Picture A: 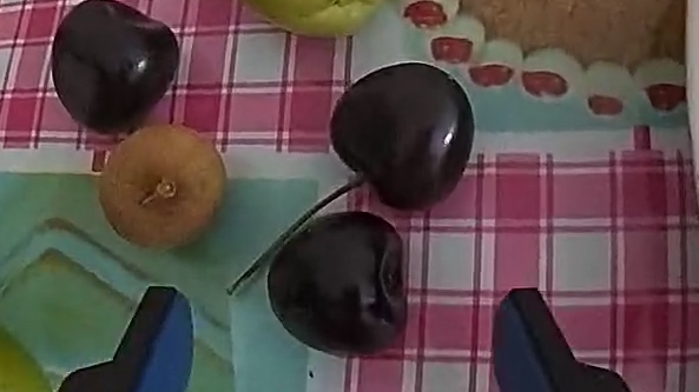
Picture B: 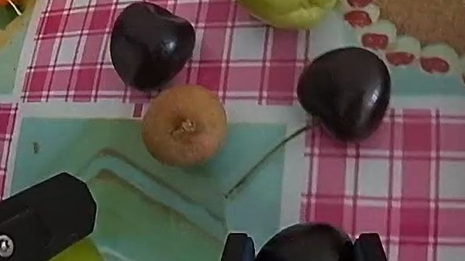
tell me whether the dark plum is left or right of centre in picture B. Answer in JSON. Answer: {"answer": "left"}
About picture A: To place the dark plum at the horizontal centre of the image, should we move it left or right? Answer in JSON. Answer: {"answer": "right"}
